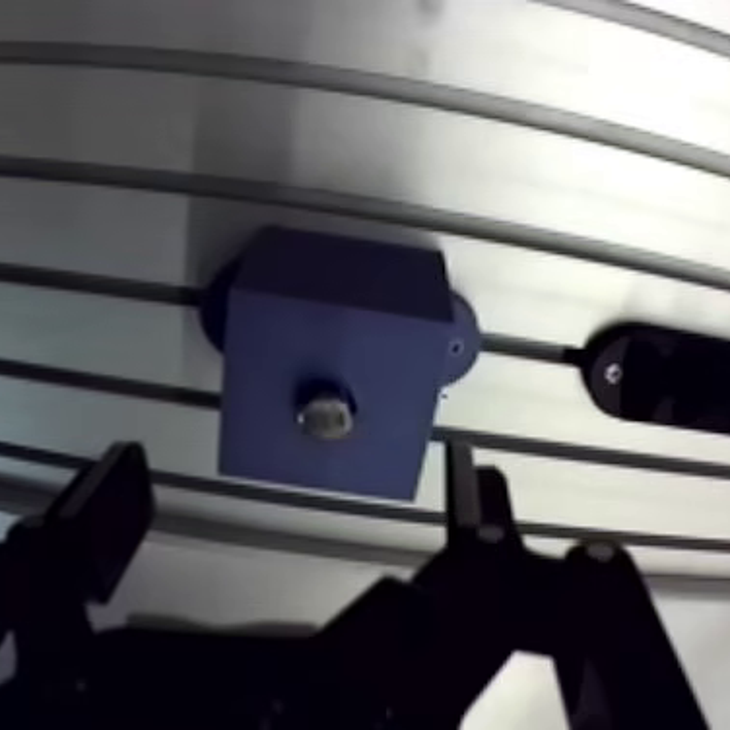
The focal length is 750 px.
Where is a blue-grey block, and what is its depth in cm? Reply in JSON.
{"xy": [340, 299], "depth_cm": 24.1}
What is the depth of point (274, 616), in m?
0.389
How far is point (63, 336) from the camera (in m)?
0.312
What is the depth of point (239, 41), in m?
0.254
